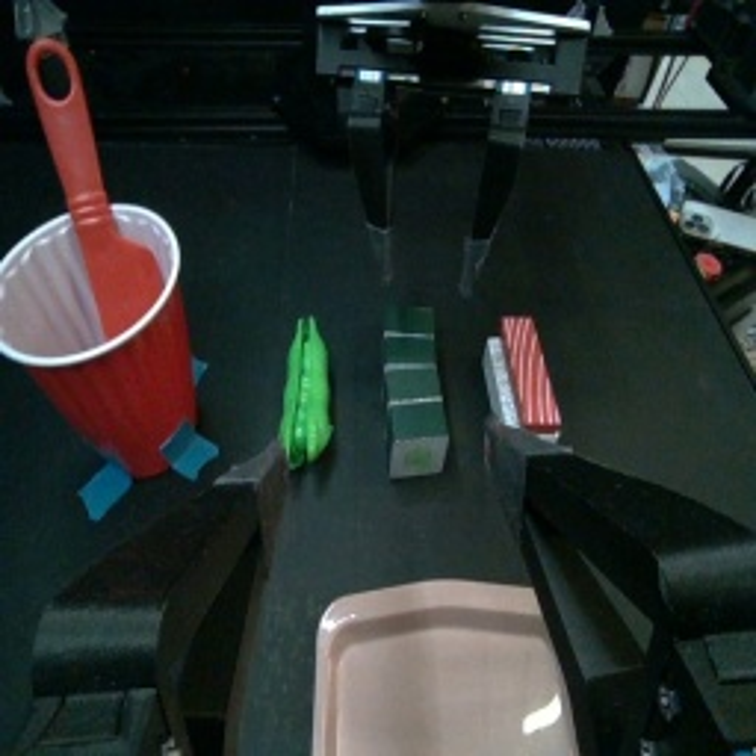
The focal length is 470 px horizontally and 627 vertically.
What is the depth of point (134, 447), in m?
0.303
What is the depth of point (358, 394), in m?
0.378
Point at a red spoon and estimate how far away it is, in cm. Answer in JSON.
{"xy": [125, 276], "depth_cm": 31.2}
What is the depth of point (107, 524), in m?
0.319
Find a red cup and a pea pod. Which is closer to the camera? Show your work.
Red cup: at (128, 394), depth ≈ 27.3 cm
Pea pod: at (305, 429), depth ≈ 33.5 cm
Compare the depths: 27.3 < 33.5
Closer: red cup
